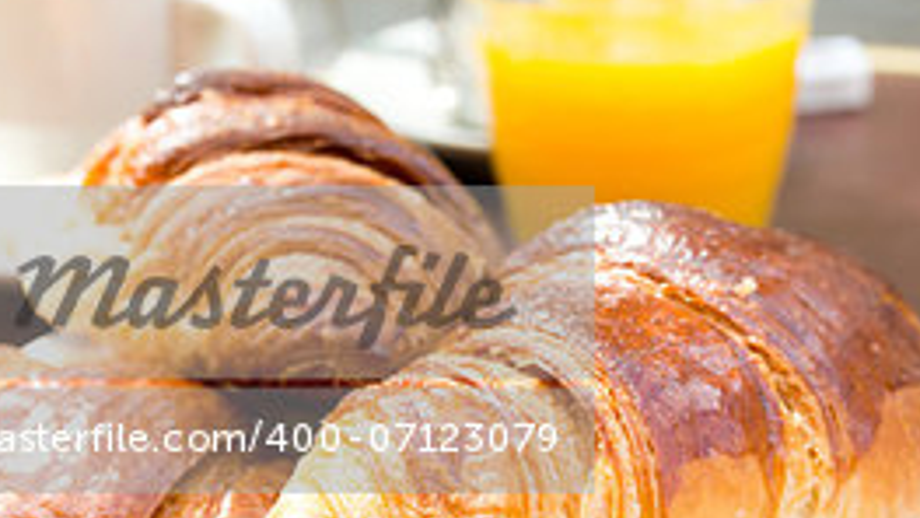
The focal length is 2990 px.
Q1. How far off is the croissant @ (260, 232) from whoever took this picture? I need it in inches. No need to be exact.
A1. about 24 in

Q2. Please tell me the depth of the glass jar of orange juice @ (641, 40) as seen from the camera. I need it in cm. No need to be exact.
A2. about 74 cm

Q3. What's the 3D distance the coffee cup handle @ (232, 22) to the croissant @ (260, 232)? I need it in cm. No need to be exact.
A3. about 12 cm

